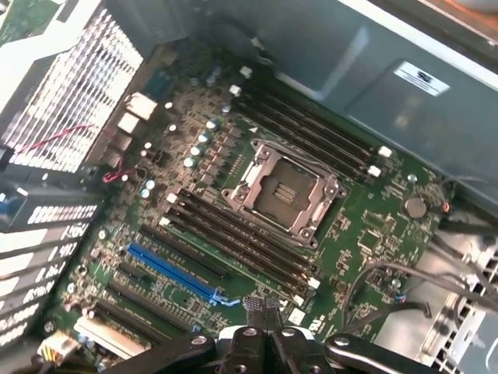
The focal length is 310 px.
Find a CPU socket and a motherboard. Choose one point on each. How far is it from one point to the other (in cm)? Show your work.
CPU socket: at (284, 190), depth ≈ 29.3 cm
Motherboard: at (254, 195), depth ≈ 28.5 cm
Difference in the image plane ≈ 2.9 cm
Depth difference = 29.3 − 28.5 = 0.8 cm
Total distance = √(difference in the image plane² + depth difference²) = √(2.9² + 0.8²) = 3.0 cm
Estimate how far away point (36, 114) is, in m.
0.179
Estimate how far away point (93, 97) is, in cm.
22.7
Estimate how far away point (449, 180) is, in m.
0.284
